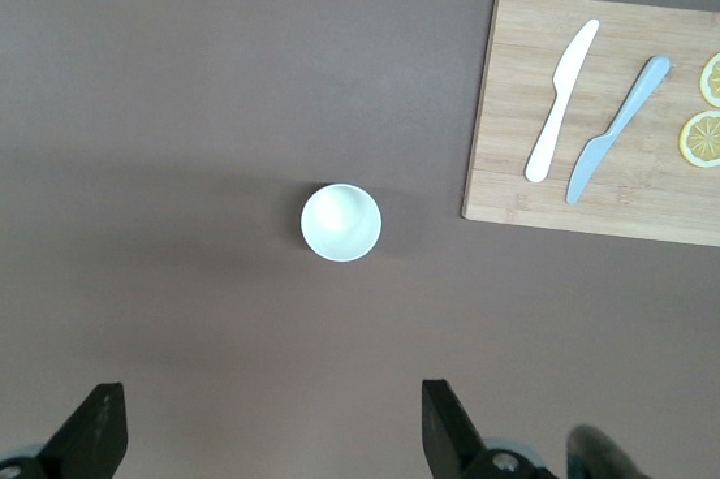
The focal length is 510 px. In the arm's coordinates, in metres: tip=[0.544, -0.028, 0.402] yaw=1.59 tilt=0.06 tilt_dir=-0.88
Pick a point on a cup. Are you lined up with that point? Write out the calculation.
Cup: pixel (343, 216)
Where the gripper would land: (308, 213)
Error right in the image ≈ 0.036 m
Error up in the image ≈ -0.015 m
Image right, in the arm's axes = (cos(yaw), sin(yaw)) = (cos(1.59), sin(1.59)) = (-0.019, 1.000)
Image up, in the arm's axes = (-sin(yaw), cos(yaw)) = (-1.000, -0.019)
Move = error right × image right + error up × image up = 0.036 × (-0.019, 1.000) + (-0.015) × (-1.000, -0.019) = (0.014, 0.036) m
Target = tip + move = (0.544, -0.028) + (0.014, 0.036) = (0.558, 0.008) m
Distance to move = √(0.014² + 0.036²) = 0.039 m
Lined up (within 0.02 m)? 0.039 ≥ 0.02, so no
